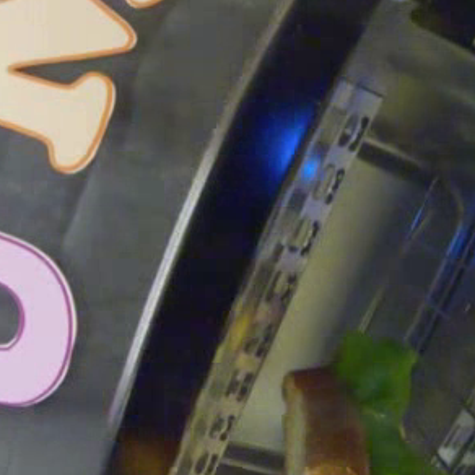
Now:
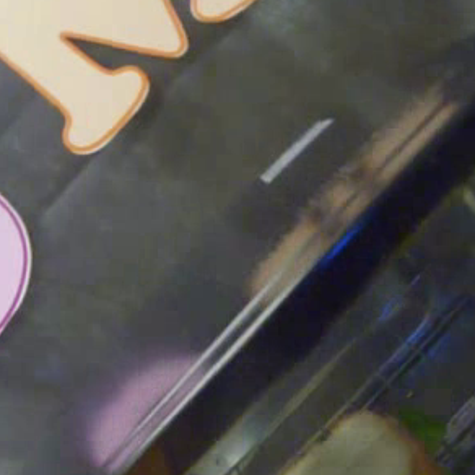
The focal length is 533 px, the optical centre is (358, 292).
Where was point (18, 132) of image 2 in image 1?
[8, 173]
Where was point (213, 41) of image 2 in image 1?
[160, 22]
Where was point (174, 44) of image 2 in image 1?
[123, 38]
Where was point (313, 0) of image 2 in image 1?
out of view
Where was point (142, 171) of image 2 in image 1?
[142, 167]
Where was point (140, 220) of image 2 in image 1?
[161, 214]
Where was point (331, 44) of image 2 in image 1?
out of view
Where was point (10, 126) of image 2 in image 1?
out of view
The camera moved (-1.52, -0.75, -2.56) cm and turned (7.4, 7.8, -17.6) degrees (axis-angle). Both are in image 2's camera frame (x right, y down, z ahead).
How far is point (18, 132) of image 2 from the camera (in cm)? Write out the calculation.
Same point in image 1: (8, 173)
Lens distortion: too large to triangulate
Estimated depth ≈ 46.2 cm
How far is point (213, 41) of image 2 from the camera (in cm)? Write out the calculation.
Same point in image 1: (160, 22)
Lens distortion: too large to triangulate
Estimated depth ≈ 50.6 cm
